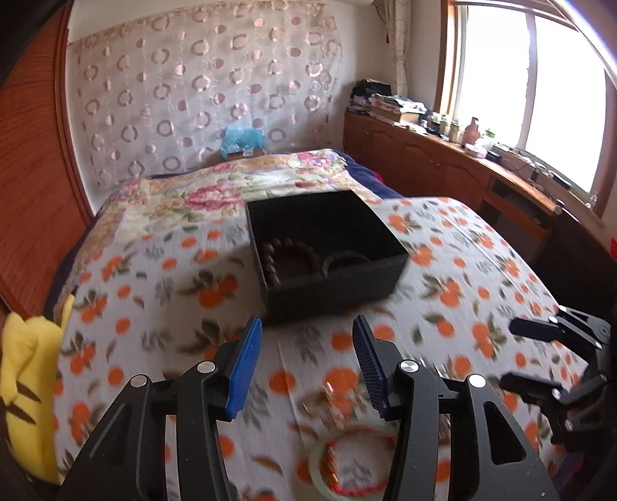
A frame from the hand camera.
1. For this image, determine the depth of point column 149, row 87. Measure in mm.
1130 millimetres.
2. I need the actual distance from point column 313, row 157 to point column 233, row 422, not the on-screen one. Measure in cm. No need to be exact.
143 centimetres.
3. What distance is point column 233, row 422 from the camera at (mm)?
139 millimetres.
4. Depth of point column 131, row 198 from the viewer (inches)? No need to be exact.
37 inches.
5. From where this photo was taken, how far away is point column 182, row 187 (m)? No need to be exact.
1.07 metres.
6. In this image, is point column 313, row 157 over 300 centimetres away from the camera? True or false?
False.
